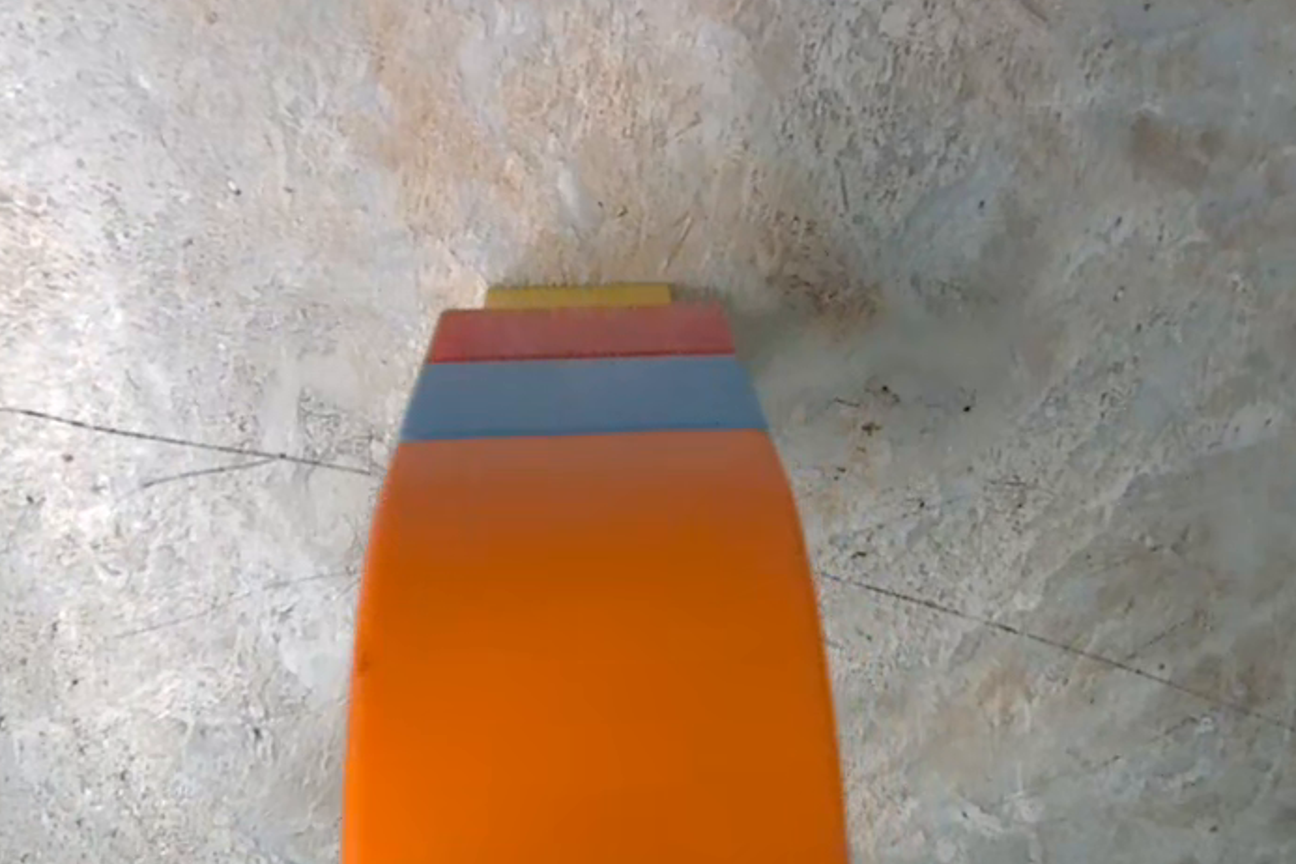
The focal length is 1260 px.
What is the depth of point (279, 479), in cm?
22.8
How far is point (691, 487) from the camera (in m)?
0.098
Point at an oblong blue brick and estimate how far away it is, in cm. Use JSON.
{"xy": [691, 401], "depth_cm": 11.2}
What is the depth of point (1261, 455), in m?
0.231
